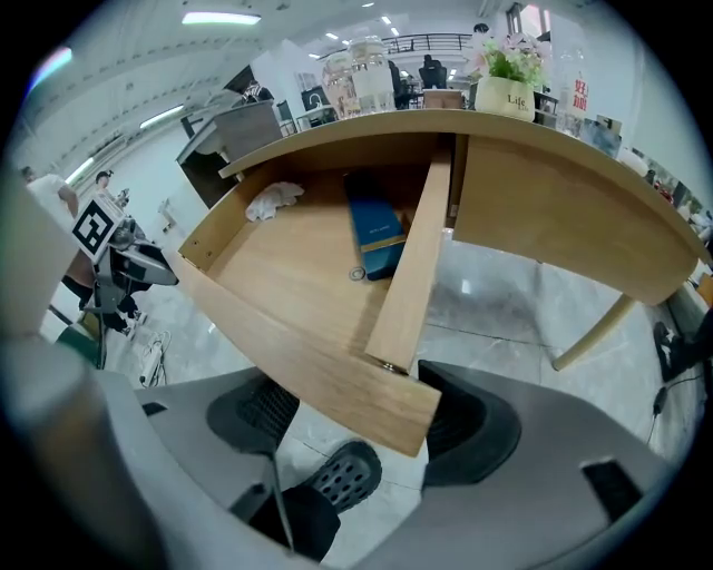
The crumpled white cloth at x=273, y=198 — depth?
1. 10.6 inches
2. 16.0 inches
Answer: 1
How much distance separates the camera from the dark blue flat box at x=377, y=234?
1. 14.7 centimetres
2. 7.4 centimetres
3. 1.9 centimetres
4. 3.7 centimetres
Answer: 1
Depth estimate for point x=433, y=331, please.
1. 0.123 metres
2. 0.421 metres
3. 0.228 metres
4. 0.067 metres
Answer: 2
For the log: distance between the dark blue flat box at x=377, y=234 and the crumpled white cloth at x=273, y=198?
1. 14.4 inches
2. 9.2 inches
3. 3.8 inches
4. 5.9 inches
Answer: 2
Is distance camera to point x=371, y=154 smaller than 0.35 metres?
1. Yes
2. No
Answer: 1
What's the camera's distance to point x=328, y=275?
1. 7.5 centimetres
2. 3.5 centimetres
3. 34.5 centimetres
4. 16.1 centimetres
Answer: 4
